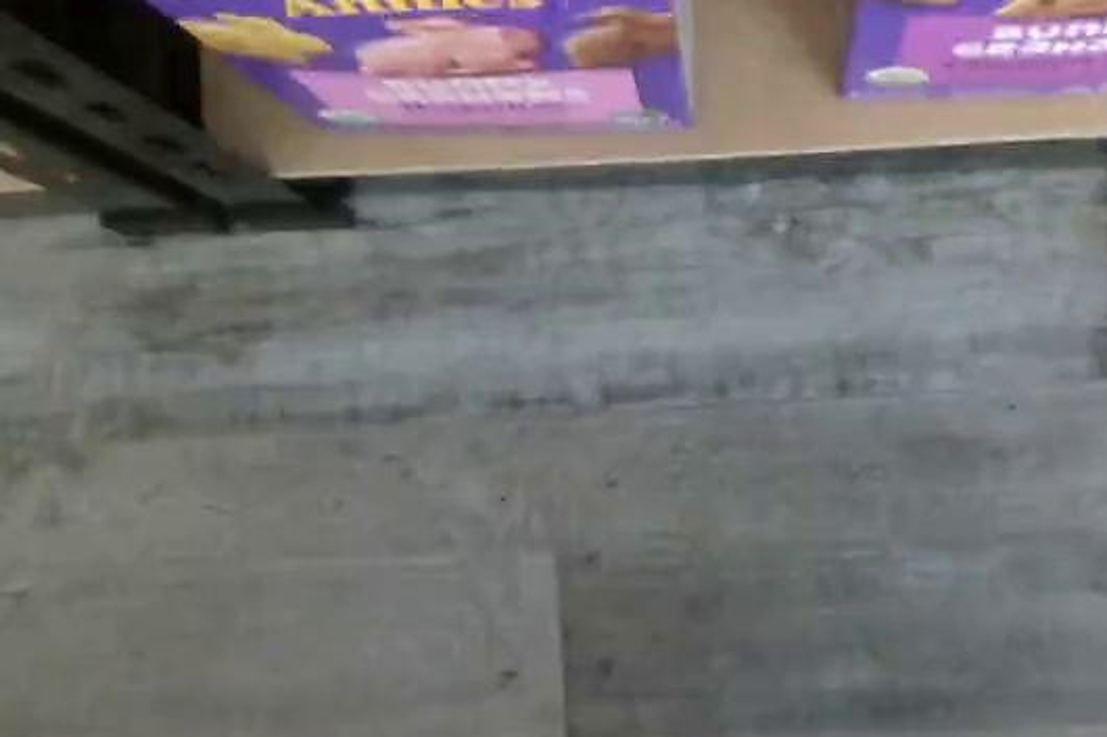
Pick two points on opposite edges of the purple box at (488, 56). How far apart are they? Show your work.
True size: about 13.6 cm
Edge pixels: (226, 56), (688, 56)
Size in the image = 688 - 226 = 462 px
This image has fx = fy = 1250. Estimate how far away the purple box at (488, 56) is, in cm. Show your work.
Distance = focal length * true size / size in the image = 1250 * 13.6 / 462 = 36.8 cm
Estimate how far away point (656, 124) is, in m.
0.454
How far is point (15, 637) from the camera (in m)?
0.555
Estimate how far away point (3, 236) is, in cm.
55.5
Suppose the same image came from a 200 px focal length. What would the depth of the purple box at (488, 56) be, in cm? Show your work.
Distance = focal length * true size / size in the image = 200 * 13.6 / 462 = 5.9 cm
